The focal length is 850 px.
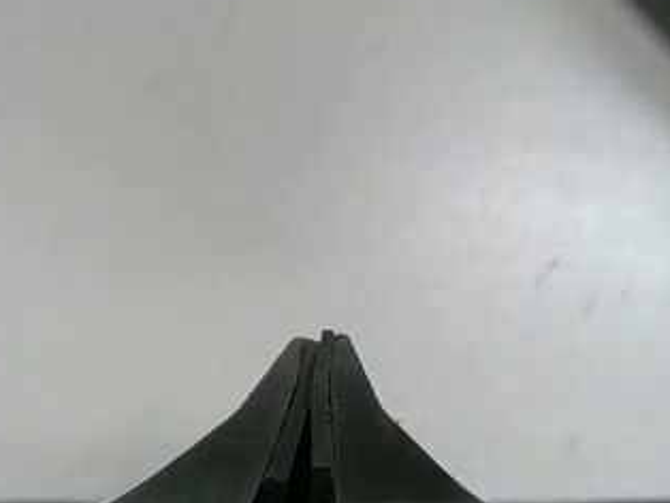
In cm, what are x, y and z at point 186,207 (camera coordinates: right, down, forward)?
(-5.2, -1.5, 29.5)

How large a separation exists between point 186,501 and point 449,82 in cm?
23.4

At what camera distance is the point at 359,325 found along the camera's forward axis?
286 mm

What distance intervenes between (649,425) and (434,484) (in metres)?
0.21

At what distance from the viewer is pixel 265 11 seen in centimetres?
30.1

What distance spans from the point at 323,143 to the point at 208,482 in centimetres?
21.8

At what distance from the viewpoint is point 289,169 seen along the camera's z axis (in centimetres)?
29.4

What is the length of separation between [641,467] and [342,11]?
0.18 meters

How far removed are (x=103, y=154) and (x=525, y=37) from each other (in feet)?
0.51

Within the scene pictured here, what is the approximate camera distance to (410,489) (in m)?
0.08

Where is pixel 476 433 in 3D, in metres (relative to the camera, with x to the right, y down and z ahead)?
(0.047, 0.060, 0.278)

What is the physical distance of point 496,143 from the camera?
28.8 cm

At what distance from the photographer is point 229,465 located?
0.291 ft

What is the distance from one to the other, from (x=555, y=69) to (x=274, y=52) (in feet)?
0.32

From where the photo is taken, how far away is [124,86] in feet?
0.99

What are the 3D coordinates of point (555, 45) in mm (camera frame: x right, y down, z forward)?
(77, -71, 290)

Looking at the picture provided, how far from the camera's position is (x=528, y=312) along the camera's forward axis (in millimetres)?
281

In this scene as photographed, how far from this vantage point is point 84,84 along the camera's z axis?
304 millimetres
